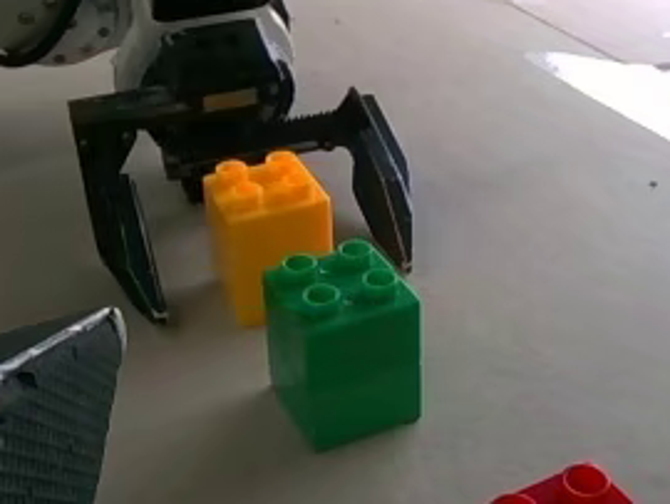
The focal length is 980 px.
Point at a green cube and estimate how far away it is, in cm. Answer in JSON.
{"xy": [341, 311], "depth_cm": 23.5}
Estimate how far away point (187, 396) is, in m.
0.264
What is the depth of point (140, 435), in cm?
25.0
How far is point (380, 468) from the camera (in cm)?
23.7
